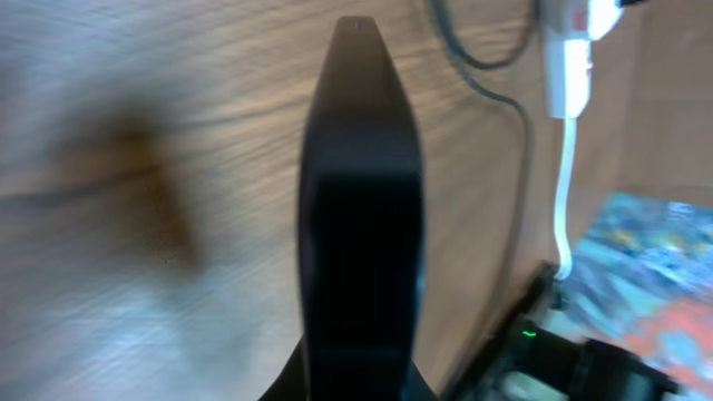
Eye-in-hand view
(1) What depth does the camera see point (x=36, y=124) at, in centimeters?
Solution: About 12.6 centimeters from the camera.
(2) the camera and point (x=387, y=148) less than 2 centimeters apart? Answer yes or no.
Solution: no
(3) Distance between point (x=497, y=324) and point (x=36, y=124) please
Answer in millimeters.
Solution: 490 millimeters
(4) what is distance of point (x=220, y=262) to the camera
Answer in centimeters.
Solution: 18.5 centimeters, roughly.
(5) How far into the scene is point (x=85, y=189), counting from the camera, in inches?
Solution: 5.5 inches, roughly.
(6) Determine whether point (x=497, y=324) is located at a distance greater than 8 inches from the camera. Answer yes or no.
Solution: yes
